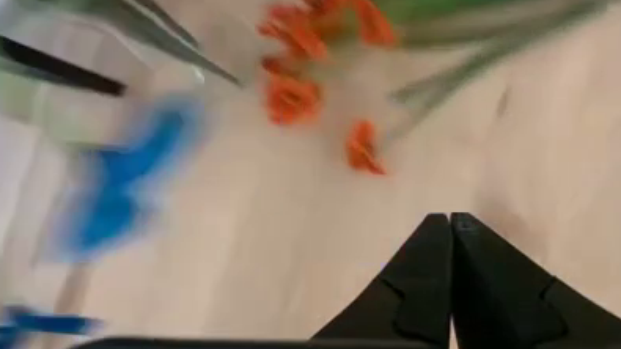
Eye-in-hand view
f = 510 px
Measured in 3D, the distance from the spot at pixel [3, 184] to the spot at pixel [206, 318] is 7.5 in.
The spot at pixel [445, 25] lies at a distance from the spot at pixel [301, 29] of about 3.7 in.
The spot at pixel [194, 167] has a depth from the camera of 14.0 in.
